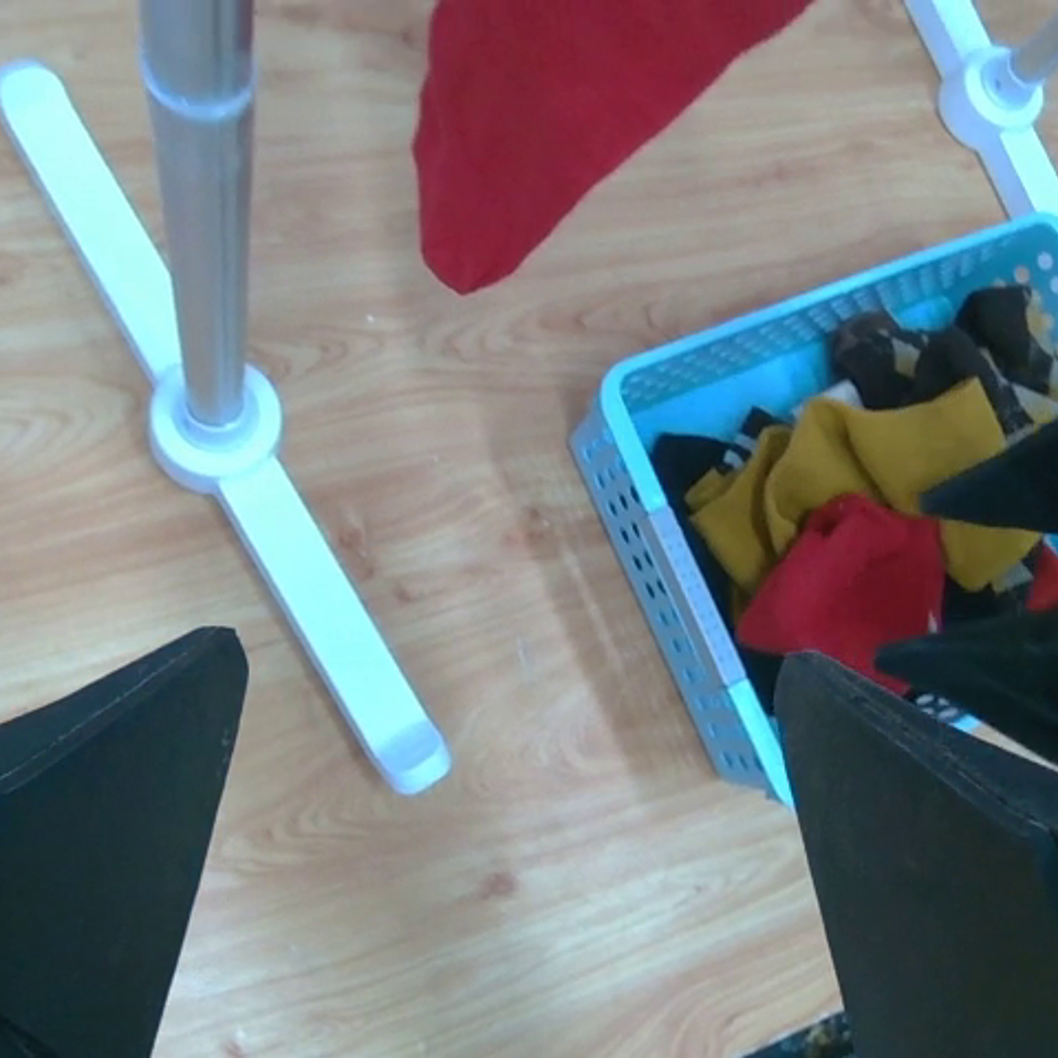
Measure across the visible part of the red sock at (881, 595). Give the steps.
Actual size ≈ 7.7 cm
Edge pixels: (779, 563), (938, 614)
Apparent size = sqrt((938 - 779)^2 + (614 - 563)^2) = 167 px
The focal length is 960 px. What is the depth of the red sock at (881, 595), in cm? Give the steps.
Depth = focal length * actual size / apparent size = 960 * 7.7 / 167 = 44.3 cm
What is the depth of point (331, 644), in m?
0.420
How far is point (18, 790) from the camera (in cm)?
8.4
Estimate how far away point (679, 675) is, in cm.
46.6
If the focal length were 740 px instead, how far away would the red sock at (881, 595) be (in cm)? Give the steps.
Depth = focal length * actual size / apparent size = 740 * 7.7 / 167 = 34.1 cm
